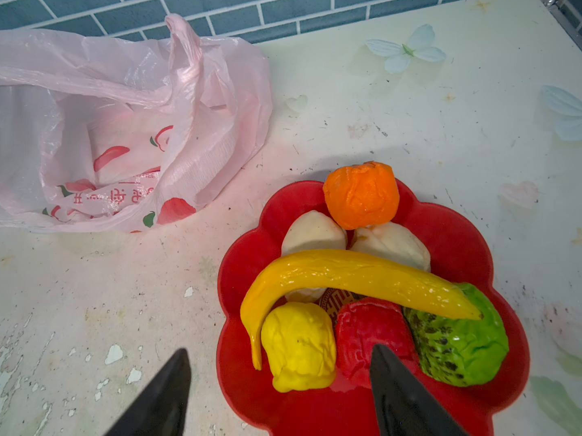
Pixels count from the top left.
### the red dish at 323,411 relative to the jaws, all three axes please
43 mm right, 173 mm down and 76 mm forward, gripper frame.

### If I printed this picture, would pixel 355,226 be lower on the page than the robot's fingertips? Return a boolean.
False.

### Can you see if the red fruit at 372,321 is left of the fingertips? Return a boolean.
False

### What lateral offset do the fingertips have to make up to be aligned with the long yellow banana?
That's 64 mm right.

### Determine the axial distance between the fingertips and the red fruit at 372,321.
96 mm ahead.

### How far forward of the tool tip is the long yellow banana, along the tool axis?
Looks like 101 mm.

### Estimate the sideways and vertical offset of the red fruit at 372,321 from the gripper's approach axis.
To line the gripper up with the red fruit at 372,321 in its own frame, it should move 79 mm right and 93 mm down.

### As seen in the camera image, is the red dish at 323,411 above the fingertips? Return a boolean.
False.

